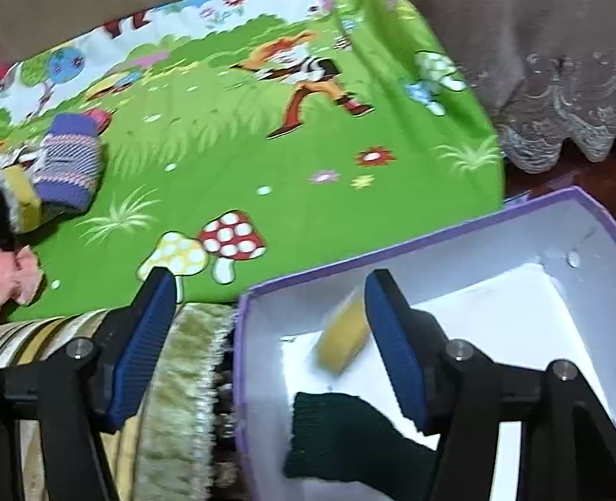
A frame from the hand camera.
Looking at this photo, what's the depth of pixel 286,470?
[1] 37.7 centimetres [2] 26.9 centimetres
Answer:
[2] 26.9 centimetres
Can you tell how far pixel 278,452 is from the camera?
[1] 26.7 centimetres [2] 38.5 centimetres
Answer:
[1] 26.7 centimetres
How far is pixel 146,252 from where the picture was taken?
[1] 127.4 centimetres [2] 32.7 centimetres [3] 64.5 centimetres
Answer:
[2] 32.7 centimetres
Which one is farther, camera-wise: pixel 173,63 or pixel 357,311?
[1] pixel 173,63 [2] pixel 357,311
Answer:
[1] pixel 173,63
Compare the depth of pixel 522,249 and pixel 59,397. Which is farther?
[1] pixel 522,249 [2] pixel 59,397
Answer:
[1] pixel 522,249
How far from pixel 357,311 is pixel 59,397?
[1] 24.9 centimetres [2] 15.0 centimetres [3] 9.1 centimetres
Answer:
[1] 24.9 centimetres
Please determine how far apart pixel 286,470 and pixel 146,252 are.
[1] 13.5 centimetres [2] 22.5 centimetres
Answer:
[2] 22.5 centimetres
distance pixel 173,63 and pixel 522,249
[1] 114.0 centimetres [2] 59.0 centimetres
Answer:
[2] 59.0 centimetres
